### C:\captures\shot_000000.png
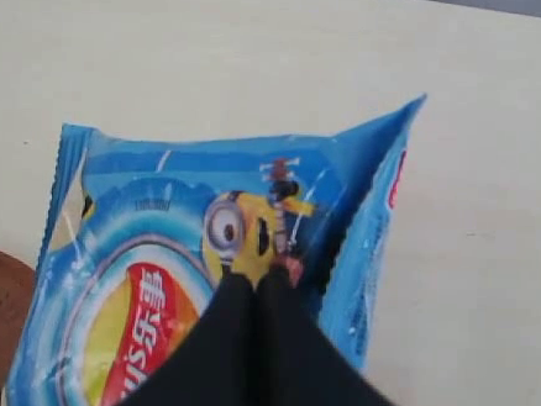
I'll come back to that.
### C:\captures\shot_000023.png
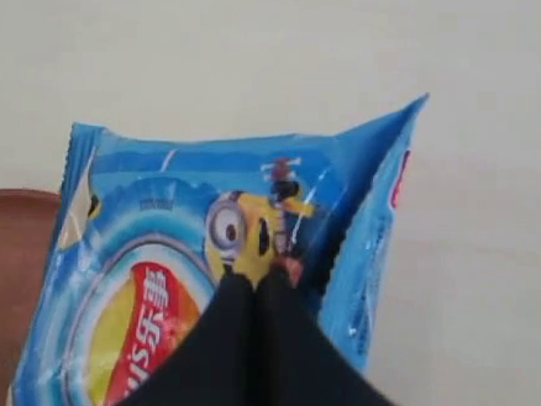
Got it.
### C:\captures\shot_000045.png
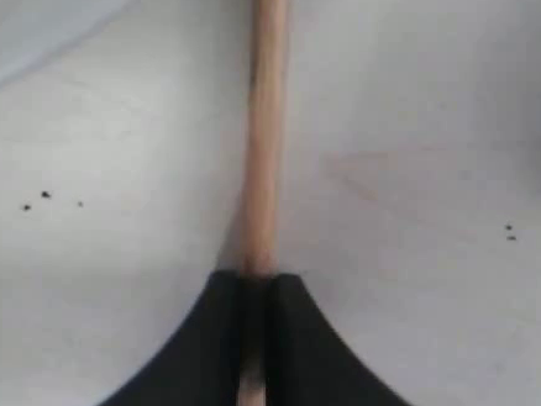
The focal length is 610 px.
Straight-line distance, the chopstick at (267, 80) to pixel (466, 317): 6.1 cm.
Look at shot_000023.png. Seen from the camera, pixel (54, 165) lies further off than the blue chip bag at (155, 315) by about 20.1 cm.
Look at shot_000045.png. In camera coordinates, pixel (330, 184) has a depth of 11.8 cm.
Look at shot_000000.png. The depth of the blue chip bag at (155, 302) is 14.0 cm.
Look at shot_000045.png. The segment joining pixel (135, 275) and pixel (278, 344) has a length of 4.3 cm.
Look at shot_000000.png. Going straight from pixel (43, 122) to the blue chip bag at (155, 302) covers 25.9 cm.
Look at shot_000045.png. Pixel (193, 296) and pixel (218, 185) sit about 2.4 cm from each other.
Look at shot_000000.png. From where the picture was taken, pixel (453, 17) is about 43.8 cm away.
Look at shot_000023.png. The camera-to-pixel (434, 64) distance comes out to 39.1 cm.
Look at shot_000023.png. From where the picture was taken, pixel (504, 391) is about 31.5 cm away.
